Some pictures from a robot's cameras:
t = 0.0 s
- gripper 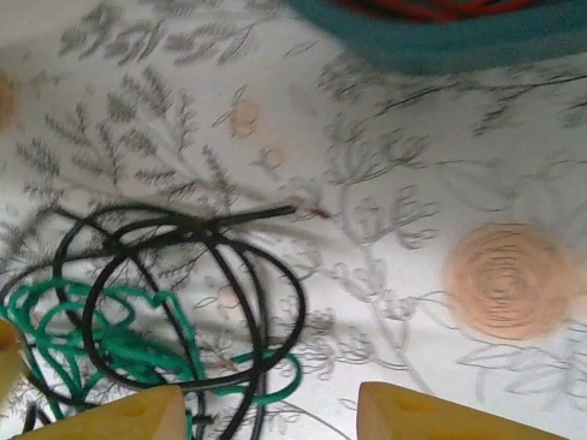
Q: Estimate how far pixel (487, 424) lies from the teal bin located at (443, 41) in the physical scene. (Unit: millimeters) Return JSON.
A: {"value_mm": 71}
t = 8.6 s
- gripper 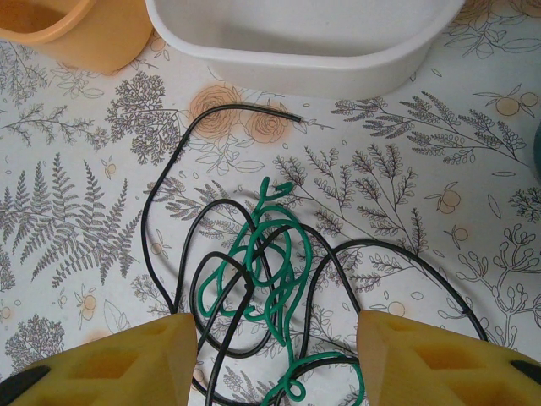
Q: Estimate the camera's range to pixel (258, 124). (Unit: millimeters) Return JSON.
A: {"value_mm": 221}
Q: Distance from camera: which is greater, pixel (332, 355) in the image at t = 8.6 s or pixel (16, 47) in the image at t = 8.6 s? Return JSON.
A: {"value": "pixel (16, 47) in the image at t = 8.6 s"}
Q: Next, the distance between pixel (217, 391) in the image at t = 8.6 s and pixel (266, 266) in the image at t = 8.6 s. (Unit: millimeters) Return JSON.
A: {"value_mm": 88}
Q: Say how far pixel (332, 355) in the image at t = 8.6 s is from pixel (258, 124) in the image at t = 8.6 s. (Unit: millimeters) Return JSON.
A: {"value_mm": 149}
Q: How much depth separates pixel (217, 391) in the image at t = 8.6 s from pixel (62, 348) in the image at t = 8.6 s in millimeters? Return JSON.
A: {"value_mm": 35}
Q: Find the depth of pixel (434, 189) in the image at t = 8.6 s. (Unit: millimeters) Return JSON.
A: {"value_mm": 187}
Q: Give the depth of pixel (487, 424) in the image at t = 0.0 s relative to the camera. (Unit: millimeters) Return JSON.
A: {"value_mm": 73}
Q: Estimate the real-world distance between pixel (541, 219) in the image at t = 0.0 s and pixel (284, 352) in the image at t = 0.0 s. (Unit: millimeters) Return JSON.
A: {"value_mm": 97}
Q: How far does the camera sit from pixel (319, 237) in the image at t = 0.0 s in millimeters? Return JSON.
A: {"value_mm": 169}
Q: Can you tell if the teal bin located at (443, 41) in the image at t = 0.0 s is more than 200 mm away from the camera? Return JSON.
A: {"value": false}
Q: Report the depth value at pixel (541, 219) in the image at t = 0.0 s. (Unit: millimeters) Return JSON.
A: {"value_mm": 154}
